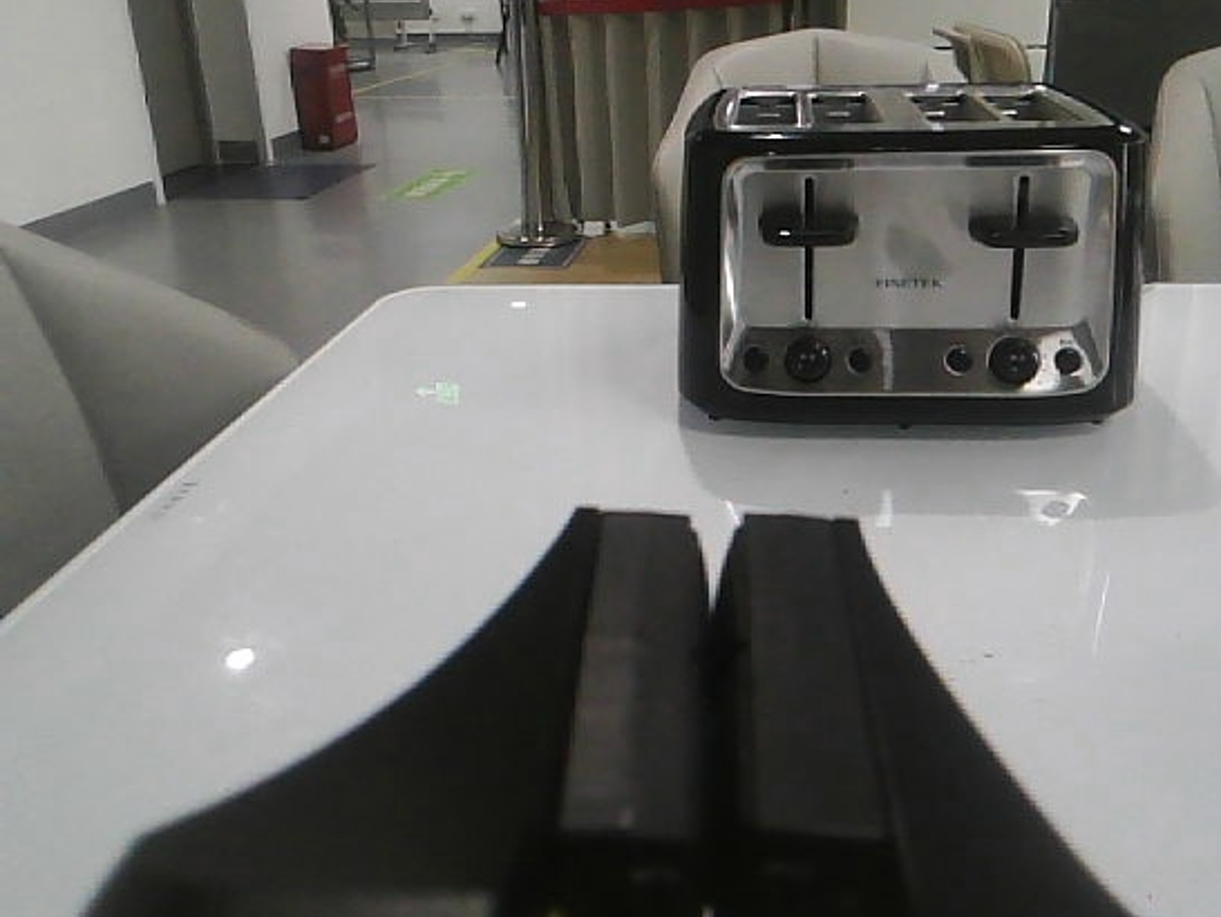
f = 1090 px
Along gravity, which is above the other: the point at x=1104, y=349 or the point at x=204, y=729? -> point at x=1104, y=349
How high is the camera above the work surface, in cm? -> 26.4
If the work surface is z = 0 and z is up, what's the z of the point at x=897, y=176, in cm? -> 15.1
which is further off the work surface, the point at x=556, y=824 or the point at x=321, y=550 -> point at x=556, y=824
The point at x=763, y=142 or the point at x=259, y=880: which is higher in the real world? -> point at x=259, y=880
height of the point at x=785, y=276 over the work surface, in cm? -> 9.5
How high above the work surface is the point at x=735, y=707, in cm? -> 20.9
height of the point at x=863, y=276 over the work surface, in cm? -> 9.5
